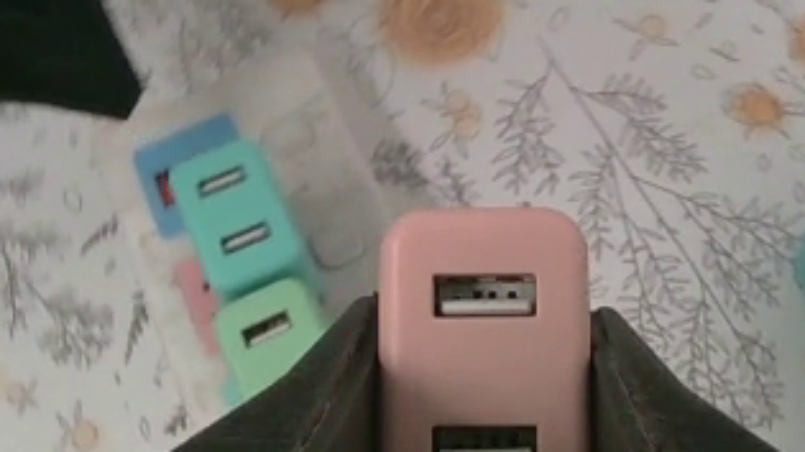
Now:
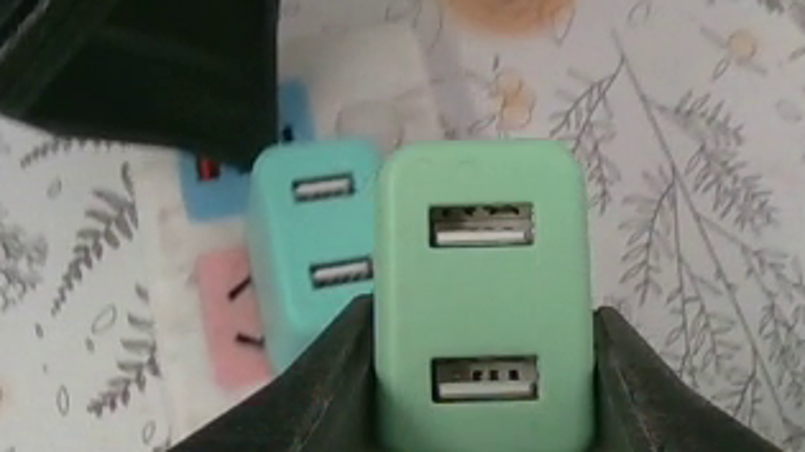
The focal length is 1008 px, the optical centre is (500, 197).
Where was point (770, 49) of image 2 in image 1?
[677, 23]
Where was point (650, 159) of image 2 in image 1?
[587, 139]
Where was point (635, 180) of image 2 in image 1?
[576, 159]
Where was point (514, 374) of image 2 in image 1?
moved
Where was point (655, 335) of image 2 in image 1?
[615, 287]
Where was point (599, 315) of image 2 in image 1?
on the gripper
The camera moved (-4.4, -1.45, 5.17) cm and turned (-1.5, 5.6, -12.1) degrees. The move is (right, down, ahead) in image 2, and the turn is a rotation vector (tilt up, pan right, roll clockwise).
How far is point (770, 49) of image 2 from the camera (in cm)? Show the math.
In image 1: (677, 23)
Lens distortion: small
With the camera's turn undone = (677, 23) rotated by (1.5, -5.6, 12.1) degrees = (613, 29)
Parallax in x = 613 - 770 = -157 px
Pixels from centre = 613 - 500 = 113 px
Depth = (focal length * move right - pixels from centre * move ahead) / parallax = (1008 * (-4.4) - 113 * 5.17) / (-157) = (-4435.2 - 584.21) / (-157) = -5019.41 / (-157) = 32.0 cm
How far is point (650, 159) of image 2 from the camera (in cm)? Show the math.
In image 1: (587, 139)
Lens distortion: small
With the camera's turn undone = (587, 139) rotated by (1.5, -5.6, 12.1) degrees = (502, 122)
Parallax in x = 502 - 650 = -148 px
Pixels from centre = 502 - 500 = 2 px
Depth = (focal length * move right - pixels from centre * move ahead) / parallax = (1008 * (-4.4) - 2 * 5.17) / (-148) = (-4435.2 - 10.34) / (-148) = -4445.54 / (-148) = 30.0 cm
